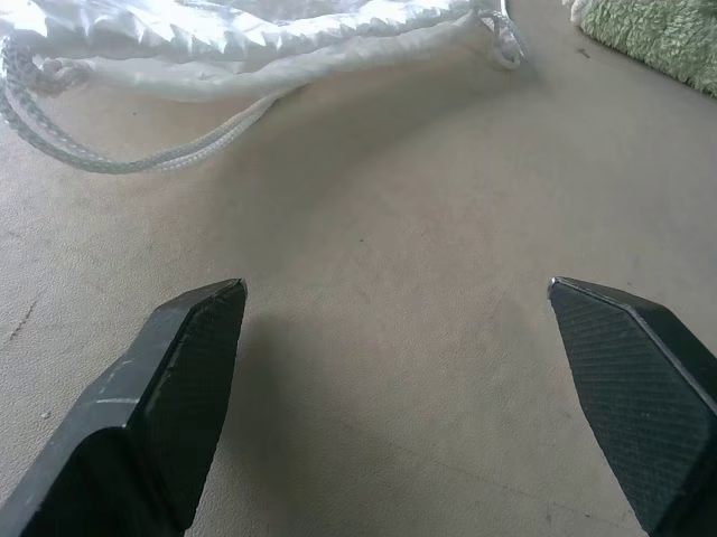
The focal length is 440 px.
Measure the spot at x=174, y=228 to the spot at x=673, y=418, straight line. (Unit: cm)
11.1 centimetres
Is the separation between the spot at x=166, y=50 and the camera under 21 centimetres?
Yes
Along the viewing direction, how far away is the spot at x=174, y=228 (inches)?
4.5 inches
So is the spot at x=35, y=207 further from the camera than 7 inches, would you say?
No
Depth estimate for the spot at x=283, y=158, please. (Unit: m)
0.138 metres
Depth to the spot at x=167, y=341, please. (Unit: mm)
66 millimetres
